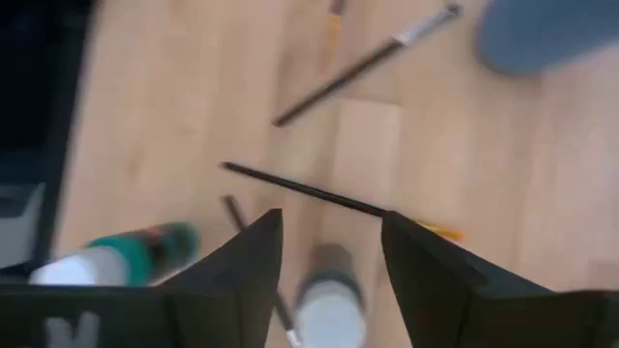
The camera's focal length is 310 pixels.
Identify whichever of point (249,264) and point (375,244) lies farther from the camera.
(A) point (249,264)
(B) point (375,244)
B
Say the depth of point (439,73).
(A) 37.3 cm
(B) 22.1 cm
B
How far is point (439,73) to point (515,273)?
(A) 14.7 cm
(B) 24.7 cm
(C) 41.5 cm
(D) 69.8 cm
A
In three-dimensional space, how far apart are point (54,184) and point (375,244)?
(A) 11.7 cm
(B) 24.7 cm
B
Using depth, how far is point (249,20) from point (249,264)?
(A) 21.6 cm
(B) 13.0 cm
A
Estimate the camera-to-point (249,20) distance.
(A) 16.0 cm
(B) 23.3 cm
B
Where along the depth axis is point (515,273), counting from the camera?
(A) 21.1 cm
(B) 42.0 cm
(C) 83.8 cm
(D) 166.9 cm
A
